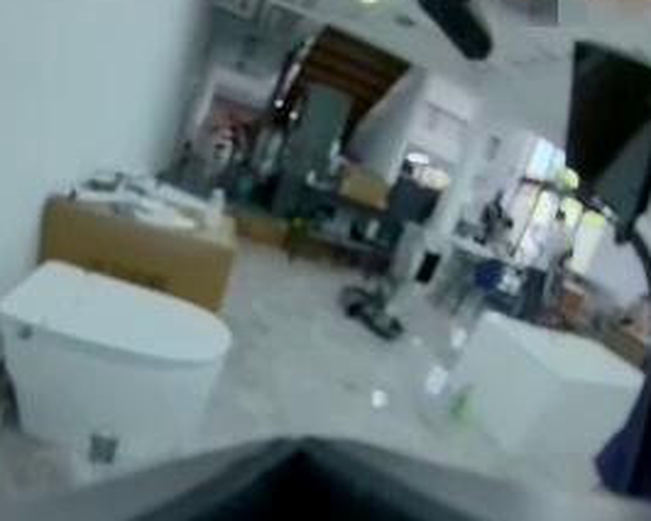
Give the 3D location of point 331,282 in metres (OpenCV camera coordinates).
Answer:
(0.062, 0.218, 3.624)

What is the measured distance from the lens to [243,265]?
3165mm

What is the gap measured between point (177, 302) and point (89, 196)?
25.03 inches

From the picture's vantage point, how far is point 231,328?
211.4 cm

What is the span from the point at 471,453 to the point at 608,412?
1.110 m

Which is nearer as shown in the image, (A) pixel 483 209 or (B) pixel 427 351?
(B) pixel 427 351

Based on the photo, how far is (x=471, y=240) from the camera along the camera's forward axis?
4325 millimetres

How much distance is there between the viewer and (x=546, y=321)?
13.711 ft

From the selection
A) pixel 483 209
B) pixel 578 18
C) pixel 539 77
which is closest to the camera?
pixel 578 18

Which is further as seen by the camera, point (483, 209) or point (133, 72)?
point (483, 209)

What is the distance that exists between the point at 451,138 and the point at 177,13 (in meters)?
3.169

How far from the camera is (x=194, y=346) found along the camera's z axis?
103.9cm

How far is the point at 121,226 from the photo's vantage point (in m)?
1.318

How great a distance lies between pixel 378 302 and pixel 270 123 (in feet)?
8.647

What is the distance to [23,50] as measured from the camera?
2.406ft

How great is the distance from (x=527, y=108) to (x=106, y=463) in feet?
15.665

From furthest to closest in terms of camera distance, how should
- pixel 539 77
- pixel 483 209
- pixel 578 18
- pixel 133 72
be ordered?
pixel 483 209
pixel 539 77
pixel 578 18
pixel 133 72

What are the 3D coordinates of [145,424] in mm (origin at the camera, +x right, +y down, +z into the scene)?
(-546, 508, 1000)

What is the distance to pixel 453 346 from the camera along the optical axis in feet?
10.385

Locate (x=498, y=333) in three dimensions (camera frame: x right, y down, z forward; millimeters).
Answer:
(1096, 465, 2223)

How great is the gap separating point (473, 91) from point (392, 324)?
2.708 m

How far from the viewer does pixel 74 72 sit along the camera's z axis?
3.596 feet

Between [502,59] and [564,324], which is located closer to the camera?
[502,59]
